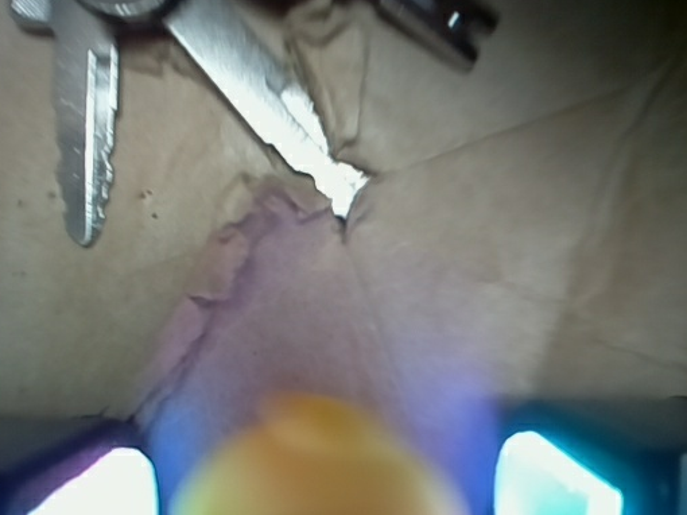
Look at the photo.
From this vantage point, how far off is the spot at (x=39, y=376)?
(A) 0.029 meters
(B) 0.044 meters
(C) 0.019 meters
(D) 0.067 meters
D
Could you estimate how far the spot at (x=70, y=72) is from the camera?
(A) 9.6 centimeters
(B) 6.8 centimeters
B
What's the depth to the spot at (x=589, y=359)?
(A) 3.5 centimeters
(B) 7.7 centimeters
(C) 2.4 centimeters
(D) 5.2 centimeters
B
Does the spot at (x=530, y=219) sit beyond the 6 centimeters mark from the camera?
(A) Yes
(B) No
A
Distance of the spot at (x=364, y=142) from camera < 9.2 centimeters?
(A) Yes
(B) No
A
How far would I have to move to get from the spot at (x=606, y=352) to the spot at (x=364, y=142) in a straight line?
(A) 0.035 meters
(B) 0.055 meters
B
